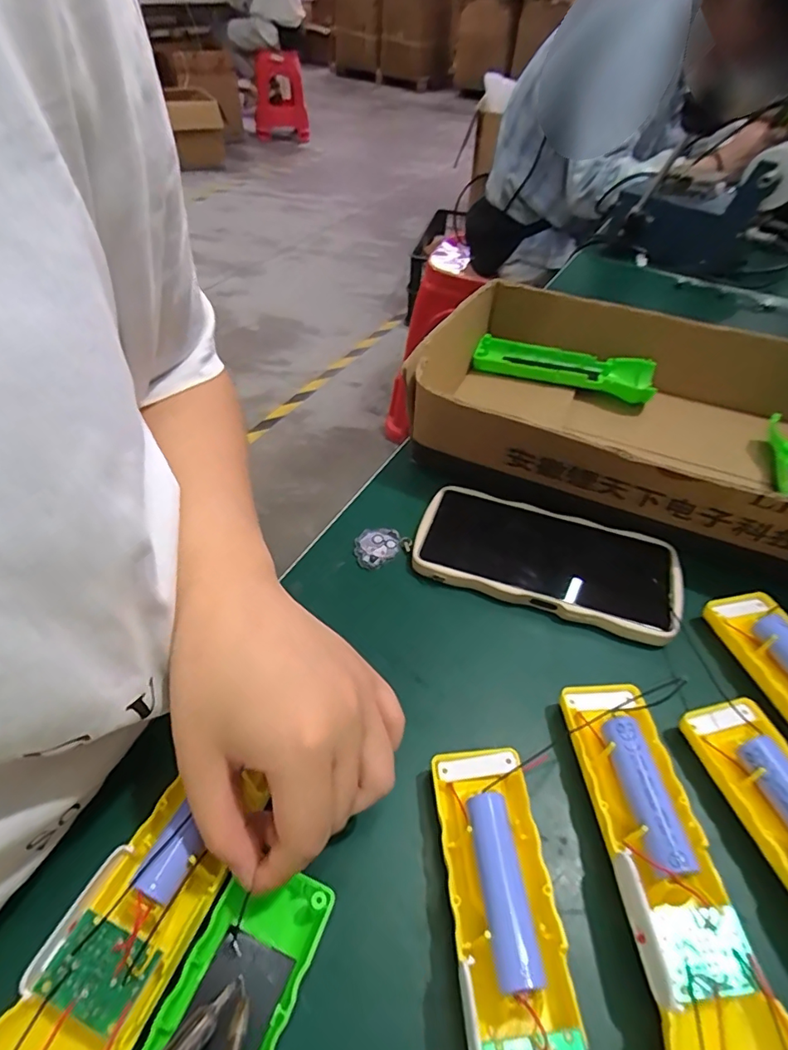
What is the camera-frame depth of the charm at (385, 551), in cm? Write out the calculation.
Edges: (353, 548), (410, 548)
True span across the line of sight ≈ 4.0 cm
Apparent span = 410 - 353 = 57 px
Focal length ≈ 520 px
Depth = focal length · true span / apparent span = 520 · 4.0 / 57 = 36.5 cm
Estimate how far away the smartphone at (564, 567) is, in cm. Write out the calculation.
Edges: (420, 521), (684, 603)
True span across the line of sight ≈ 18.5 cm
Apparent span = √((684 - 420)² + (603 - 521)²) = 276 px
Depth = focal length · true span / apparent span = 520 · 18.5 / 276 = 34.9 cm
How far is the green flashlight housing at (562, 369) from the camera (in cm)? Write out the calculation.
Edges: (472, 355), (654, 386)
True span across the line of sight ≈ 17.7 cm
Apparent span = √((654 - 472)² + (386 - 355)²) = 185 px
Depth = focal length · true span / apparent span = 520 · 17.7 / 185 = 49.8 cm
